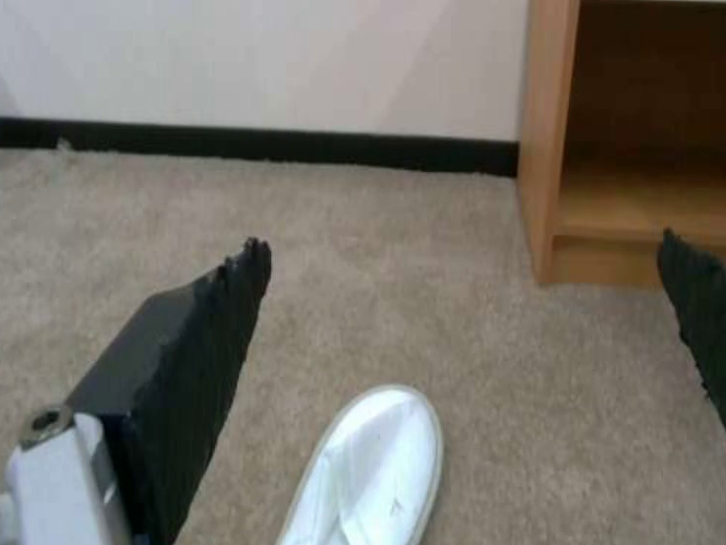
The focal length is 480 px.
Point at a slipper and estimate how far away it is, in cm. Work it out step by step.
Position in the image: (360, 511)
Edges: (307, 467), (428, 515)
Size in the image = √((428 - 307)² + (515 - 467)²) = 130 px
True size ≈ 10.8 cm
Distance from the camera = focal length · true size / size in the image = 480 · 10.8 / 130 = 39.9 cm
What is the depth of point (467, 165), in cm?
93.4
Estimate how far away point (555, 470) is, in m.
0.44
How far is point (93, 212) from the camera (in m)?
0.78
